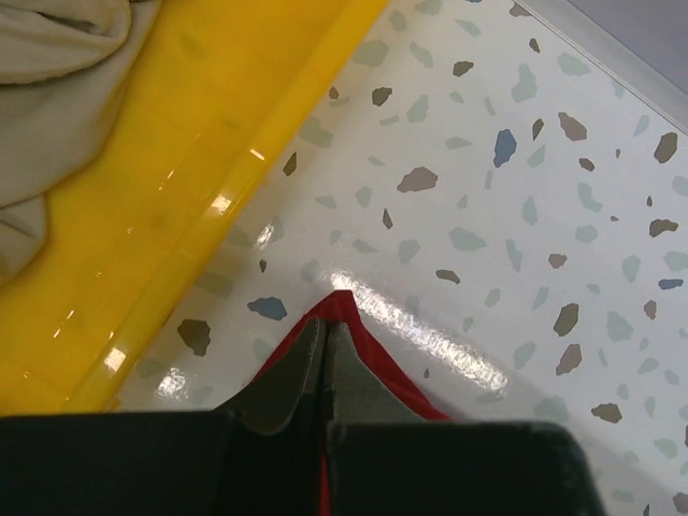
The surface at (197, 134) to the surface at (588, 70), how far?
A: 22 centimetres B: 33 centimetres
A
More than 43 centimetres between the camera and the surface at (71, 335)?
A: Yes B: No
B
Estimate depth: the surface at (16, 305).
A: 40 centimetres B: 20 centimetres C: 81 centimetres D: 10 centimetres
B
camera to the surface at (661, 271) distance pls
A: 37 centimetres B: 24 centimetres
B
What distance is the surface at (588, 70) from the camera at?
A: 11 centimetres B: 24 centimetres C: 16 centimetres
B
